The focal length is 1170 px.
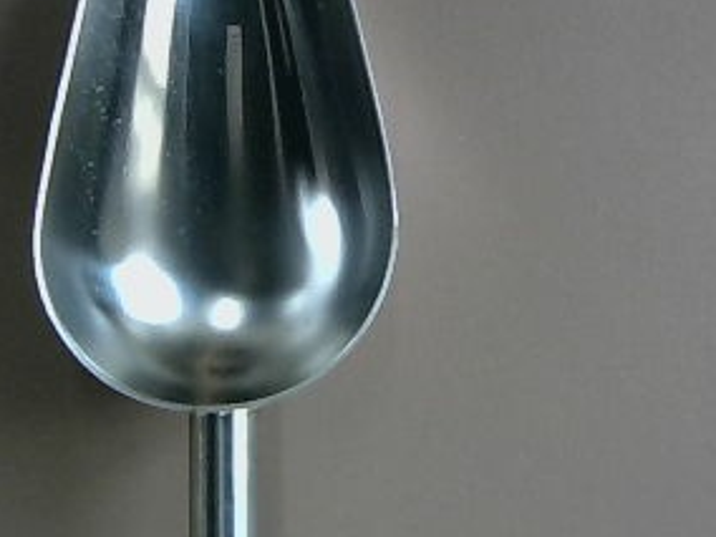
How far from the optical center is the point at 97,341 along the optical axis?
1.042 ft

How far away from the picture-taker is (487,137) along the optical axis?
350 millimetres

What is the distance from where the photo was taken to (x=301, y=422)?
361mm

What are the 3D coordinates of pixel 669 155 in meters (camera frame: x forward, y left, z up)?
(0.348, -0.095, 0.034)

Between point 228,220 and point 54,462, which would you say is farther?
point 54,462

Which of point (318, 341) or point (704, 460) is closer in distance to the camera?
point (318, 341)

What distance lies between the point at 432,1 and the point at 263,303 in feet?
0.342

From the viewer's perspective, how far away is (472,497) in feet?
1.183

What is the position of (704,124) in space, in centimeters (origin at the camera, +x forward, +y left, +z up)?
(34.7, -10.5, 4.3)

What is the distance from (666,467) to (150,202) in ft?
0.569

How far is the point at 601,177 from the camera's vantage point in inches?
13.76

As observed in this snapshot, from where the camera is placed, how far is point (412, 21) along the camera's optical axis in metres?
0.347

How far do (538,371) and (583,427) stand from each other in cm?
2.2

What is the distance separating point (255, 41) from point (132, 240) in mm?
66

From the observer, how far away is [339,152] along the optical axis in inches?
13.01

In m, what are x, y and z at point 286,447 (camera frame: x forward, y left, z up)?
(0.362, 0.021, -0.054)

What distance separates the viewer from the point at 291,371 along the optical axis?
31.8 cm

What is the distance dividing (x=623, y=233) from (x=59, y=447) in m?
0.183

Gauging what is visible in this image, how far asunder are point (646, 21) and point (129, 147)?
15.7 cm

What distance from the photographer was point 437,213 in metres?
0.353
